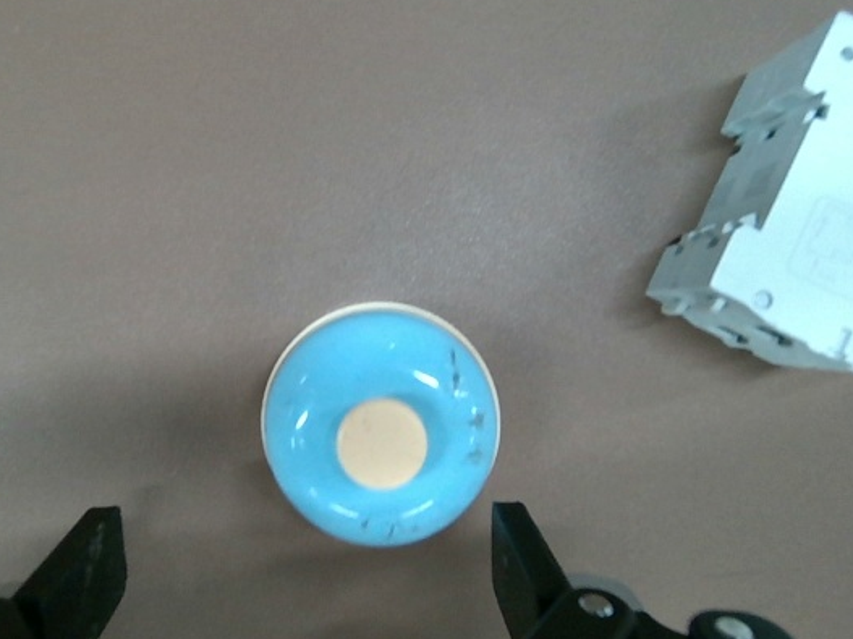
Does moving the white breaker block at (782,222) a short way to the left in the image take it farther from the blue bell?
no
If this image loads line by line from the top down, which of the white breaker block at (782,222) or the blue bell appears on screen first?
the white breaker block
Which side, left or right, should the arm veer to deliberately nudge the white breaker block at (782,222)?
right
